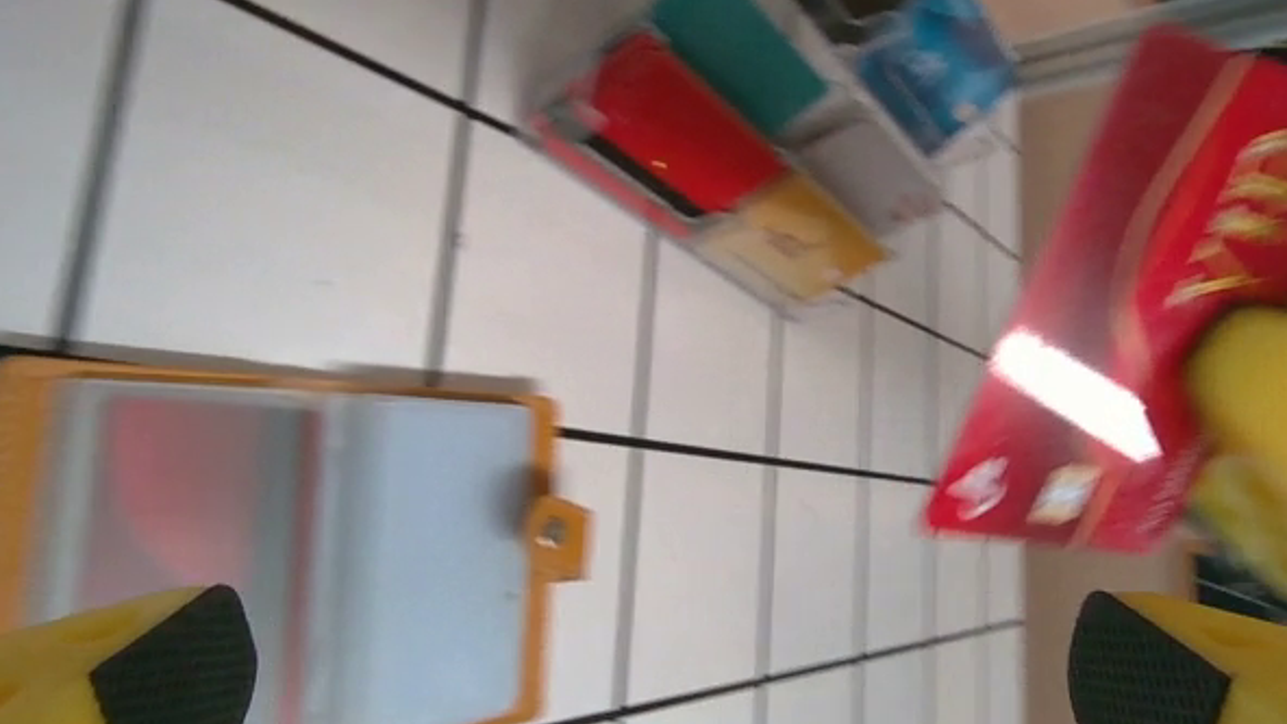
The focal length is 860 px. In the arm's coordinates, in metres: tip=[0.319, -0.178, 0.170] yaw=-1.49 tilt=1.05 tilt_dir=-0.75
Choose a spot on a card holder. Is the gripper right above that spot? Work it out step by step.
Card holder: at (264, 553)
Spot straight below the gripper: (113, 543)
Offset right in the picture ≈ 0.034 m
Offset up in the picture ≈ -0.005 m
Picture right, in the arm's axes = (cos(yaw), sin(yaw)) = (cos(-1.49), sin(-1.49)) = (0.081, -0.997)
Picture up, in the arm's axes = (-sin(yaw), cos(yaw)) = (0.997, 0.081)
Move = offset right * picture right + offset up * picture up = 0.034 * (0.081, -0.997) + (-0.005) * (0.997, 0.081) = (-0.002, -0.034) m
New position = tip + move = (0.319, -0.178) + (-0.002, -0.034) = (0.317, -0.212) m
Length of the move = sqrt((-0.002)^2 + (-0.034)^2) = 0.034 m
Lined up (within 0.02 m)? 0.034 >= 0.02, so no
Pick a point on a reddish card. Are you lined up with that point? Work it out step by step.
Reddish card: at (198, 512)
Spot straight below the gripper: (113, 543)
Offset right in the picture ≈ 0.018 m
Offset up in the picture ≈ 0.007 m
Picture right, in the arm's axes = (cos(yaw), sin(yaw)) = (cos(-1.49), sin(-1.49)) = (0.081, -0.997)
Picture up, in the arm's axes = (-sin(yaw), cos(yaw)) = (0.997, 0.081)
Move = offset right * picture right + offset up * picture up = 0.018 * (0.081, -0.997) + 0.007 * (0.997, 0.081) = (0.008, -0.017) m
New position = tip + move = (0.319, -0.178) + (0.008, -0.017) = (0.327, -0.195) m
Length of the move = sqrt(0.008^2 + (-0.017)^2) = 0.019 m
Lined up (within 0.02 m)? 0.019 < 0.02, so yes
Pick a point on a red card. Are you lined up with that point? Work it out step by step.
Red card: at (1175, 292)
Spot straight below the gripper: (113, 543)
Offset right in the picture ≈ 0.079 m
Offset up in the picture ≈ 0.045 m
Picture right, in the arm's axes = (cos(yaw), sin(yaw)) = (cos(-1.49), sin(-1.49)) = (0.081, -0.997)
Picture up, in the arm's axes = (-sin(yaw), cos(yaw)) = (0.997, 0.081)
Move = offset right * picture right + offset up * picture up = 0.079 * (0.081, -0.997) + 0.045 * (0.997, 0.081) = (0.051, -0.075) m
New position = tip + move = (0.319, -0.178) + (0.051, -0.075) = (0.370, -0.253) m
Length of the move = sqrt(0.051^2 + (-0.075)^2) = 0.091 m
Lined up (within 0.02 m)? 0.091 >= 0.02, so no
